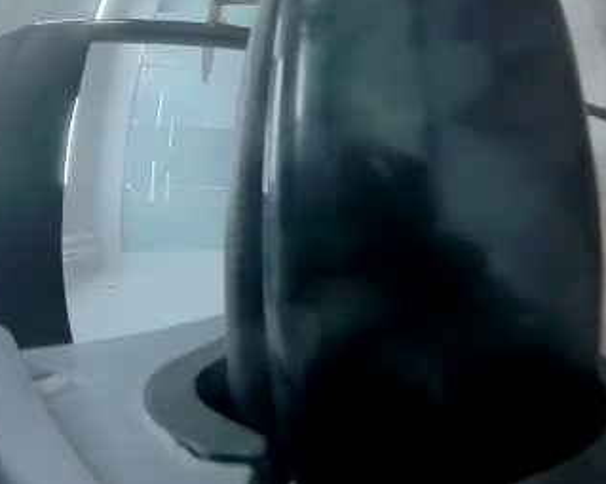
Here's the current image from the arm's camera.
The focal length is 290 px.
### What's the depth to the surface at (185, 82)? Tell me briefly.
Roughly 4.55m.

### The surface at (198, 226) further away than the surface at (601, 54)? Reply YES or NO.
YES

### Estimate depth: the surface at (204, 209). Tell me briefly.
About 4.92m.

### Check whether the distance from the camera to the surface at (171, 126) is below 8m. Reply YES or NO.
YES

